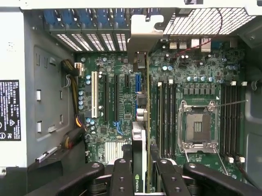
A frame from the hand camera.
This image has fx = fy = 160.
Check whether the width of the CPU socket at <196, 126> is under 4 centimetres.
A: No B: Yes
A

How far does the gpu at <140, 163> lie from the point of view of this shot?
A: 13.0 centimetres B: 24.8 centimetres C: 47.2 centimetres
A

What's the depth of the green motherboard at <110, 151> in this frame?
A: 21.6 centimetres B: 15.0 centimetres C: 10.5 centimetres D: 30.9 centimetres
D

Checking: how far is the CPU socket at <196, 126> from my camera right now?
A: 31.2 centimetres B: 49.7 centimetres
A

